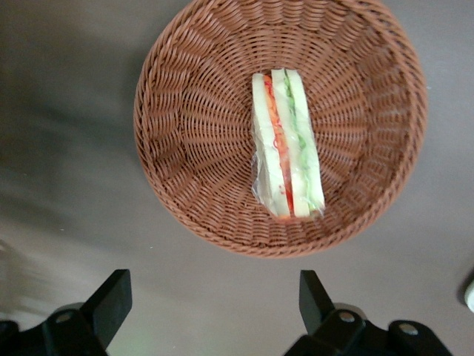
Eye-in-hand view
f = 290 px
Swiping the sandwich toward the gripper: left or right, from the camera's view?
a) right
b) left
b

If the gripper moves right in the camera's view, relative to the sandwich is it heading away from it or toward it?
a) away from it
b) toward it
b

